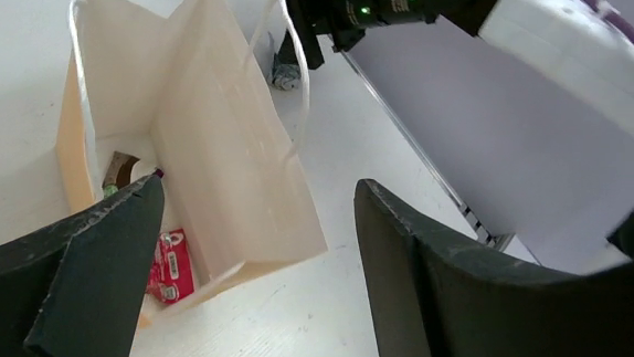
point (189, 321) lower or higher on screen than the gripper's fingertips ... Lower.
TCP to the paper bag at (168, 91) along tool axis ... 22.5 centimeters.
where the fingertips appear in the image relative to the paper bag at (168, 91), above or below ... Below.
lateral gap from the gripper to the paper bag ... Left 9.9 centimeters.
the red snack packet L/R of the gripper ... Left.
